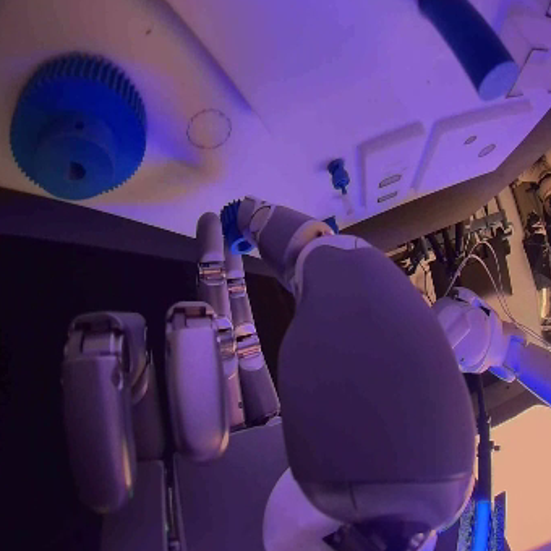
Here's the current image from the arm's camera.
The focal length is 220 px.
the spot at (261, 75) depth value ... 8.1 cm
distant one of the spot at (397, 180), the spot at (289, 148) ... The spot at (397, 180)
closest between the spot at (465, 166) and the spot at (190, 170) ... The spot at (190, 170)
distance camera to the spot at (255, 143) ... 12.3 cm
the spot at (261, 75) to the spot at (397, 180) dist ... 17.4 cm
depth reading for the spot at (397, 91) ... 10.1 cm
